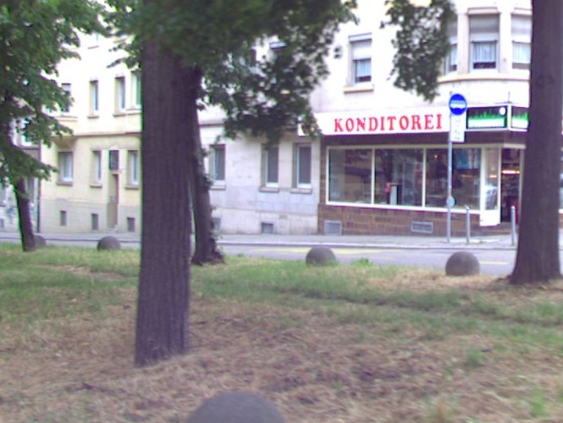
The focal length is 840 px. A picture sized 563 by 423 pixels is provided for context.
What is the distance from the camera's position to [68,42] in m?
17.7

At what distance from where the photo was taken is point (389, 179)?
99.9ft

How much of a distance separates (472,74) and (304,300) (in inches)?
587

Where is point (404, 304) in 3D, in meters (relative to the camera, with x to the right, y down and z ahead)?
(1.28, 0.94, 8.71)

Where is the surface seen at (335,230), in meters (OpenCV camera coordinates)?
(1.87, 0.60, 28.32)

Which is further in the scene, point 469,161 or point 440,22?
point 469,161

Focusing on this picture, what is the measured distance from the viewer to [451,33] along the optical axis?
686 centimetres

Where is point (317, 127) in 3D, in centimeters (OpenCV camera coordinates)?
(28, -62, 647)

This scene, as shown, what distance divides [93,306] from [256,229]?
72.8 ft

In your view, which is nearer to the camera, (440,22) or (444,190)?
(440,22)

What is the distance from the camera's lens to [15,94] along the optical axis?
1896cm

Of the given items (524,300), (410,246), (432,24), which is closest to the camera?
(432,24)

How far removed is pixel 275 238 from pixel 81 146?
59.8 feet

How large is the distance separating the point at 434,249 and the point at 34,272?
998cm

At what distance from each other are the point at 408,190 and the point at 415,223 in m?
1.22

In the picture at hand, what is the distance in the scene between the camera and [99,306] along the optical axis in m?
9.12

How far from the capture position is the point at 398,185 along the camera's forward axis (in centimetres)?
2569

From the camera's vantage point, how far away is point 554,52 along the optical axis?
8825 mm

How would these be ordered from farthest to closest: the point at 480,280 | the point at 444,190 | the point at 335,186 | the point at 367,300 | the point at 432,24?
1. the point at 335,186
2. the point at 444,190
3. the point at 480,280
4. the point at 367,300
5. the point at 432,24

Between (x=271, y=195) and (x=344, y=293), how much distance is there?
21255mm

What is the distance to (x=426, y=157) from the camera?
2444cm

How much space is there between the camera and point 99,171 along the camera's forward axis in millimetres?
43512

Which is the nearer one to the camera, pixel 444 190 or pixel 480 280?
pixel 480 280
